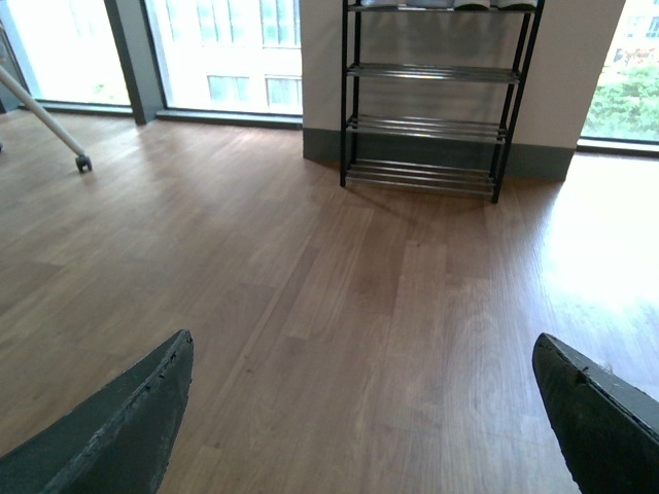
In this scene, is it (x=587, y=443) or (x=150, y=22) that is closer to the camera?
(x=587, y=443)

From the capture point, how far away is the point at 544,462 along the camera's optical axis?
0.588 meters

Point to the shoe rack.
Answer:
(430, 97)

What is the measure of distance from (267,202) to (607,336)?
940mm

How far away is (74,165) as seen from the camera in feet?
5.046

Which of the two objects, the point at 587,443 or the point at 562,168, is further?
the point at 562,168

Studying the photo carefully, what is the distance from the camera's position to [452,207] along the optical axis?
1.254m

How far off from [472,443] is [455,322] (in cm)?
26.6

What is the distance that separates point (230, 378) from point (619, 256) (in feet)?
3.172

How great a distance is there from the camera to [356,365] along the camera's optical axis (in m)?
0.746

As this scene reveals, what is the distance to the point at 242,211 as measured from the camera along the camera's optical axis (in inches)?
48.68

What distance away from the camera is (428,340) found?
0.794 m

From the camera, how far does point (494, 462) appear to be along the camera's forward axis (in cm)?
59.0

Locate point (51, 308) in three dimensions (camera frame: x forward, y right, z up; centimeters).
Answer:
(88.3, -60.4, -12.2)

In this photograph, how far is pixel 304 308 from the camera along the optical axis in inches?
34.46

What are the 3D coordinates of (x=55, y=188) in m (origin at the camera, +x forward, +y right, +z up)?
(1.369, -0.926, 0.213)

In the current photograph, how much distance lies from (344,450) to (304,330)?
0.261 meters

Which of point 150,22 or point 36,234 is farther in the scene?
point 150,22
